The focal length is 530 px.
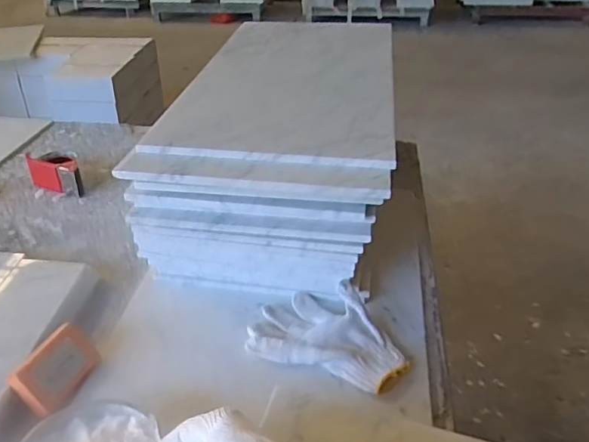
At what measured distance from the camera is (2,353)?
1.960 ft

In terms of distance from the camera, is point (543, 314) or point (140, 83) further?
point (140, 83)

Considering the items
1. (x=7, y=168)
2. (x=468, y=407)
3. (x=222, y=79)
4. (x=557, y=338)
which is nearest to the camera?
(x=222, y=79)

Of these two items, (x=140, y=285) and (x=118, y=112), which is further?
(x=118, y=112)

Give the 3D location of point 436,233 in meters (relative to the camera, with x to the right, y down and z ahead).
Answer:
(0.585, 0.053, 2.280)

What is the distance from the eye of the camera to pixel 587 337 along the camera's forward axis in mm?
1771

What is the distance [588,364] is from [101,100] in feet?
6.581

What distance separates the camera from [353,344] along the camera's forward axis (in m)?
0.656

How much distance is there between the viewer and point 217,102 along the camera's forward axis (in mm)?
739

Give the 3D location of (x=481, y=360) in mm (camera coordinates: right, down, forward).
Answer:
(594, 445, 1773)

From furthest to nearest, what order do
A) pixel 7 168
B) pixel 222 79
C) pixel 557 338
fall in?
pixel 557 338 > pixel 7 168 > pixel 222 79

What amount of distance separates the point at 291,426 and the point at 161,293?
313 mm

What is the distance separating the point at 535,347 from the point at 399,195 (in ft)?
3.674

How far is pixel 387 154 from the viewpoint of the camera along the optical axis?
61.2cm

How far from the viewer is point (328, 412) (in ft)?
1.767

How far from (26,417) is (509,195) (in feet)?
8.460

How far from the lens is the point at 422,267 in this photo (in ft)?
2.703

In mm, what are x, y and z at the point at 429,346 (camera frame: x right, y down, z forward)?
(169, 159, 695)

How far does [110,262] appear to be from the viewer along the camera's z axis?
0.799 m

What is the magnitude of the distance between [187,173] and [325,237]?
0.180 metres

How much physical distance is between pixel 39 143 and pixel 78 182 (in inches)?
10.83

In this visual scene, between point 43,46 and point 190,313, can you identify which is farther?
point 43,46

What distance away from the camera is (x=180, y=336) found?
2.246 feet
